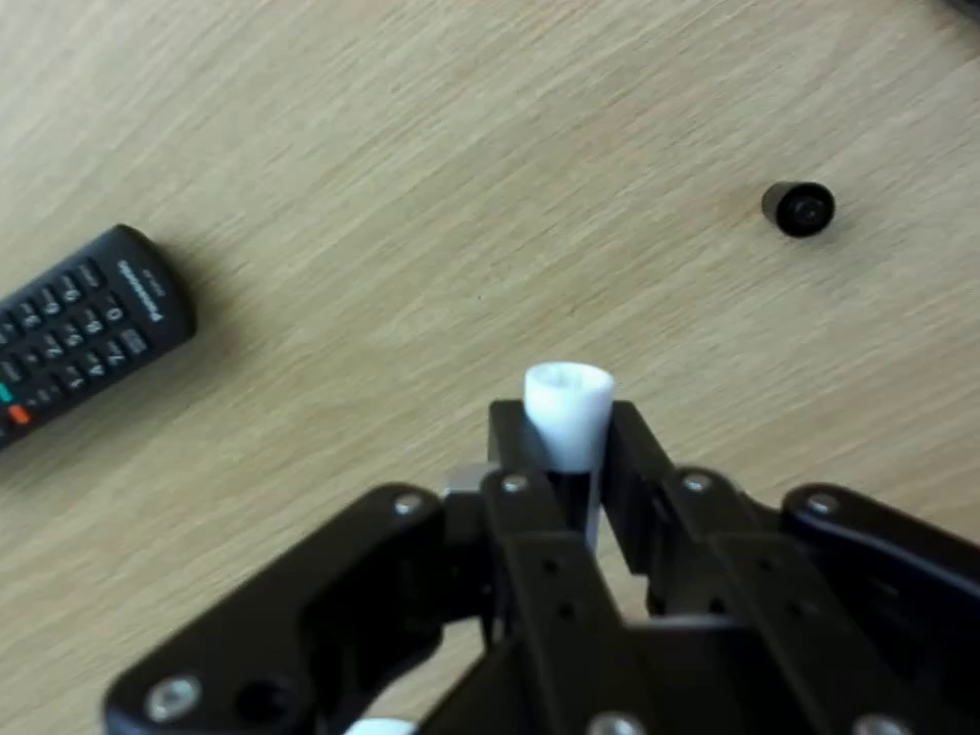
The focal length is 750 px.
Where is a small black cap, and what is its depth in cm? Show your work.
Location: (798, 207)
Endpoints: (798, 182), (798, 237)
Apparent span = 237 − 182 = 55 px
Actual span ≈ 1.8 cm
Distance = focal length × actual span / apparent span = 750 × 1.8 / 55 = 24.5 cm
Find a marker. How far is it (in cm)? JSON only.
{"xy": [569, 419], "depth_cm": 15.2}
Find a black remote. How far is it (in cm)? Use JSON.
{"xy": [26, 356], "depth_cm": 29.6}
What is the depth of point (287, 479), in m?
0.33
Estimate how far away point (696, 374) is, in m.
0.29
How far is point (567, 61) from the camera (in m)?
0.26
